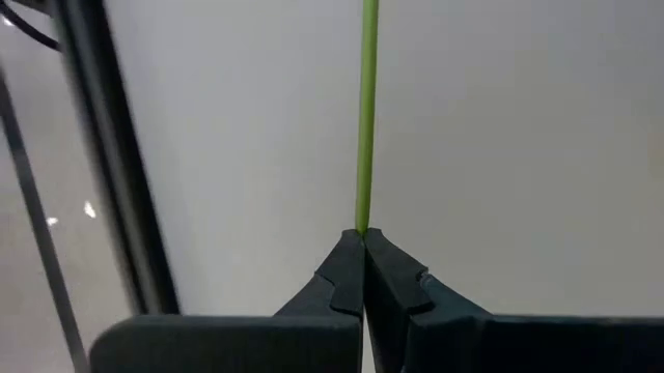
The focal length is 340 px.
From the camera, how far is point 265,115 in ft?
0.573

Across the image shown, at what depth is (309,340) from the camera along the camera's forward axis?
35mm

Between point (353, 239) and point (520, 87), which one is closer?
point (353, 239)

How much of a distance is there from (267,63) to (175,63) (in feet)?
0.170

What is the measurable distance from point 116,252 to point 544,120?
9.01 inches

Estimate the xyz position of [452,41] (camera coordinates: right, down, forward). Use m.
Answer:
(0.055, -0.069, 0.155)

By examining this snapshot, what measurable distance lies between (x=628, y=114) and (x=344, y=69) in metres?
0.128

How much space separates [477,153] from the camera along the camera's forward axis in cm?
15.9

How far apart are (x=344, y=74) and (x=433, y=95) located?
0.144 ft

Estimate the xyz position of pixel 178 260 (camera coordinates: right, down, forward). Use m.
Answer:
(-0.090, 0.041, 0.193)

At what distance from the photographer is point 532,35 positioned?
0.488 feet

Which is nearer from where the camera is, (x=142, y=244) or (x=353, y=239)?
(x=353, y=239)

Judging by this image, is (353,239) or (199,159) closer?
(353,239)

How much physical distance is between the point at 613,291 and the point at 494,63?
12.0 centimetres

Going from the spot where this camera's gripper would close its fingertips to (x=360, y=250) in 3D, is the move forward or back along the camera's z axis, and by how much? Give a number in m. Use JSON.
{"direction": "back", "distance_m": 0.023}

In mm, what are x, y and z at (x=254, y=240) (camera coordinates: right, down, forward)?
(-44, 28, 183)

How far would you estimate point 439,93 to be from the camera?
159mm

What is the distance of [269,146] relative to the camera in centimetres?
17.6

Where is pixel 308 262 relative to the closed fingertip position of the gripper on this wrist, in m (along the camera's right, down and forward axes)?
(-0.024, 0.020, 0.070)

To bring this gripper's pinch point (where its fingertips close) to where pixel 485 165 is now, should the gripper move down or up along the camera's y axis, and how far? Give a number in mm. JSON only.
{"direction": "up", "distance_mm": 31}

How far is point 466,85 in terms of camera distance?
0.156m

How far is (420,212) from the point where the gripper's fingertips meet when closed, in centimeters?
6.6

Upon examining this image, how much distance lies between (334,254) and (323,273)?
0.010m

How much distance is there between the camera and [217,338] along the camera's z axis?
35mm

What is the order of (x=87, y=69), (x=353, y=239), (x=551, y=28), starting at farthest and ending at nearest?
(x=87, y=69), (x=551, y=28), (x=353, y=239)

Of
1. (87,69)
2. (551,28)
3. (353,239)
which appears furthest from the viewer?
(87,69)

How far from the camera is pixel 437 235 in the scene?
16.6cm
